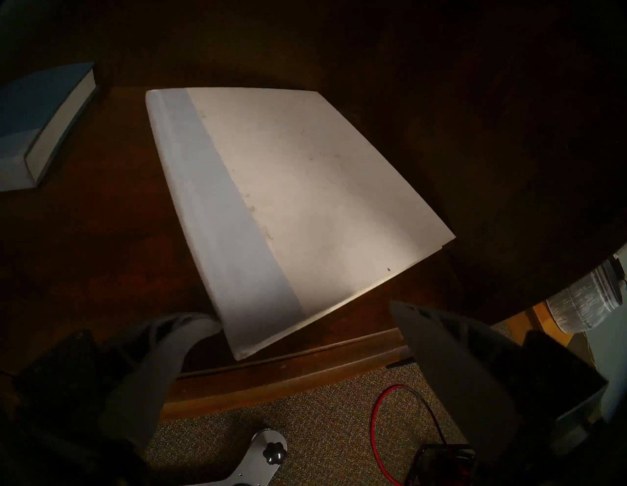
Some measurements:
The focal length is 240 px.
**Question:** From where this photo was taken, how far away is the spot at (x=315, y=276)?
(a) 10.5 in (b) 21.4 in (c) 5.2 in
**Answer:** (c)

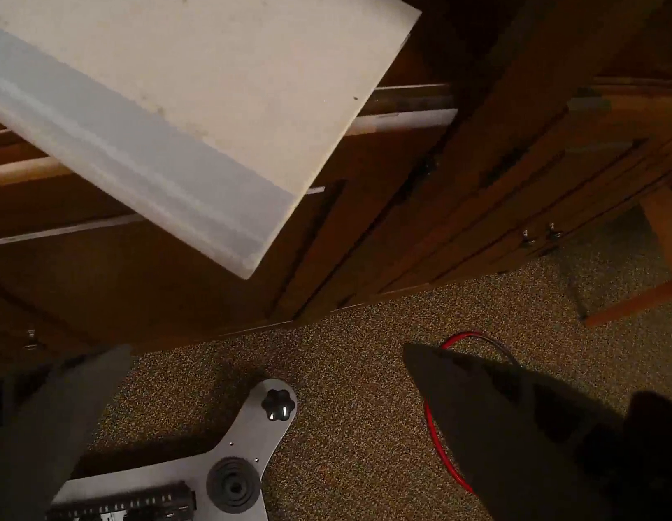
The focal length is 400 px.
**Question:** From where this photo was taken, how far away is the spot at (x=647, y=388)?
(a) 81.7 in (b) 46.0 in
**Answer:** (b)

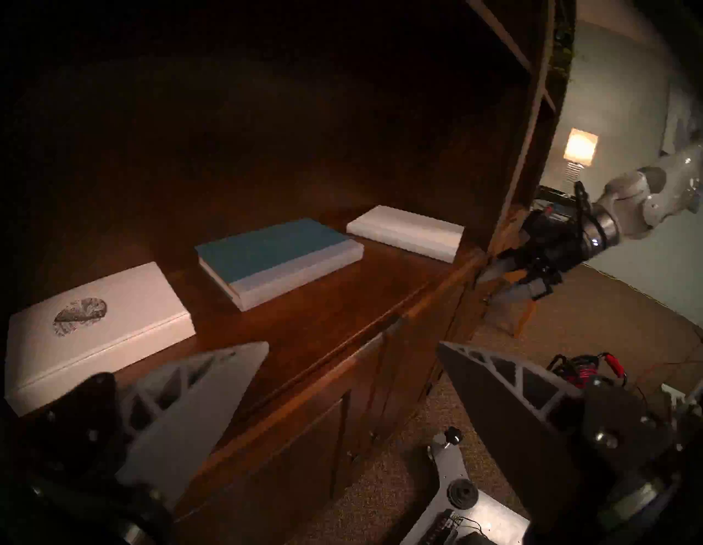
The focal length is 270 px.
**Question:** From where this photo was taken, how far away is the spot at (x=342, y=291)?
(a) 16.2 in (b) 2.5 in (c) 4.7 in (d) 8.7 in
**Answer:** (a)

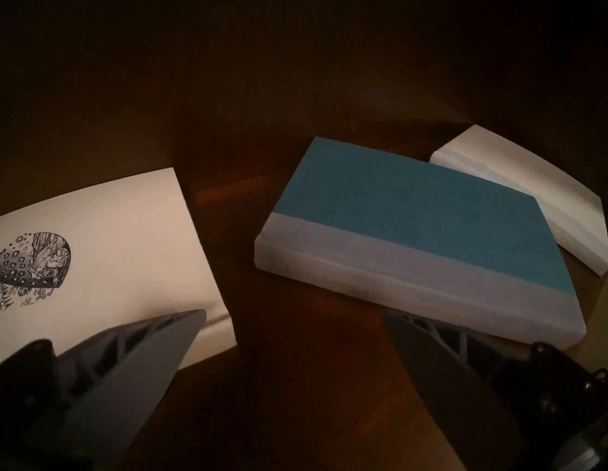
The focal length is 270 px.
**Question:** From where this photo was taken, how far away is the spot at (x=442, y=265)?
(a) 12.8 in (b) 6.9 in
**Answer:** (b)

